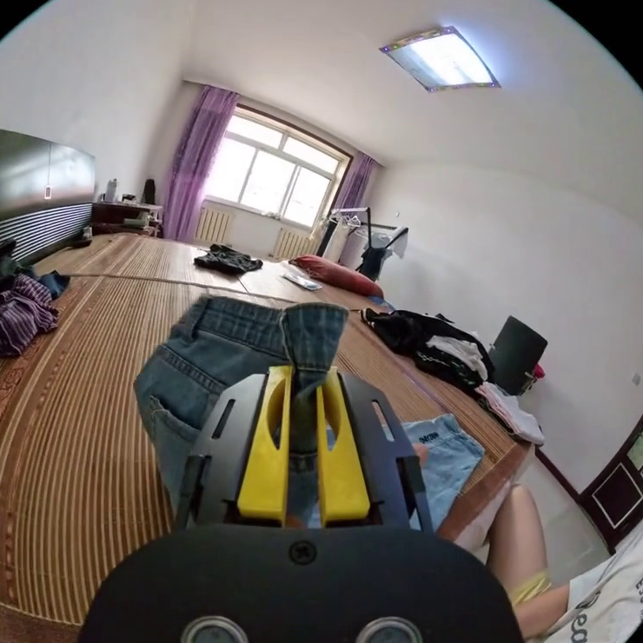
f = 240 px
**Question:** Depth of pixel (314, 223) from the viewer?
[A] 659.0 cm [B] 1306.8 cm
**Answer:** [A] 659.0 cm

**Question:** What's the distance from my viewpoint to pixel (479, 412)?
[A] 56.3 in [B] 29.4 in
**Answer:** [A] 56.3 in

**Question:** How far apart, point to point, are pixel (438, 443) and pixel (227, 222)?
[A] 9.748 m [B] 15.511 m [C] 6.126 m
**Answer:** [C] 6.126 m

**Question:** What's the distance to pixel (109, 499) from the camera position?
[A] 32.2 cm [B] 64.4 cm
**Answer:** [A] 32.2 cm

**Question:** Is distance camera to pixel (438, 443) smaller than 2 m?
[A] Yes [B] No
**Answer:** [A] Yes

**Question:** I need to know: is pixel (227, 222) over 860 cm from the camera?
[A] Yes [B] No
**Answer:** [B] No

